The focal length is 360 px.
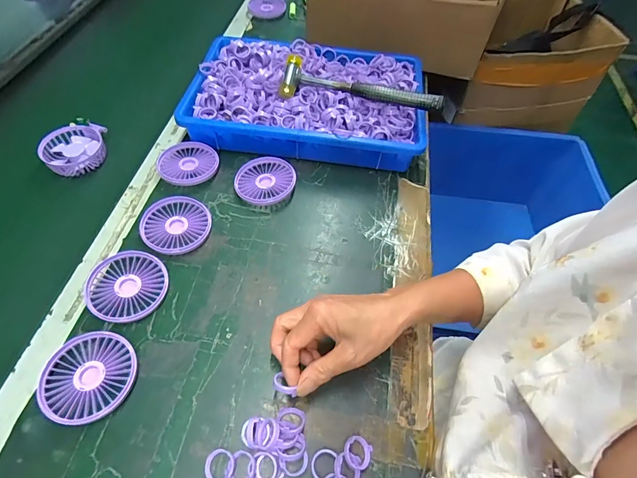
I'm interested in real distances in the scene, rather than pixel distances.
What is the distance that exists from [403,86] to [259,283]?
15.48 inches

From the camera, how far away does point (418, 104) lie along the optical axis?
51.7 cm

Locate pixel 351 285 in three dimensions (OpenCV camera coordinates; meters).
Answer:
(0.041, 0.059, 0.455)

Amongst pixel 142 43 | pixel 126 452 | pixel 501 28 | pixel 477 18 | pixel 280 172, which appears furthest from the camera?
pixel 142 43

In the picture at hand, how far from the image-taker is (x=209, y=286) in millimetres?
437

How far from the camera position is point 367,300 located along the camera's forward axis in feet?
1.17

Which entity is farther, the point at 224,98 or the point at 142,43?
the point at 142,43

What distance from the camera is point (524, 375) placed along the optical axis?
246mm

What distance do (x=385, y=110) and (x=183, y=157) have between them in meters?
0.31

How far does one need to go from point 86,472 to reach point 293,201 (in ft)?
1.23

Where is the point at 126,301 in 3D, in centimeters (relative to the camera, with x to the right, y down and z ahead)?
(-22.0, 7.2, 40.6)

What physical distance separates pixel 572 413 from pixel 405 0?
0.65 metres

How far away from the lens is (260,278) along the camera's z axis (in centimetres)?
44.7

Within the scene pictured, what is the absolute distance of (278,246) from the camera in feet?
1.56

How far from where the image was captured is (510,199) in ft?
3.40

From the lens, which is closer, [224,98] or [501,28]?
[224,98]

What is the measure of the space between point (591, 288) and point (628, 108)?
7.377 feet

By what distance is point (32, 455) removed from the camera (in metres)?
0.32

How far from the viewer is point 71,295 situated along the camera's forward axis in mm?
422

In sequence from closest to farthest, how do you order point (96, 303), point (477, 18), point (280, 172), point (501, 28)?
1. point (96, 303)
2. point (280, 172)
3. point (477, 18)
4. point (501, 28)

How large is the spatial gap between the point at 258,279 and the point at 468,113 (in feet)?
2.28

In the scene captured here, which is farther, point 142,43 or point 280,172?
point 142,43

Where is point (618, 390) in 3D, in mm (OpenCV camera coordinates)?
(155, 79, 193)
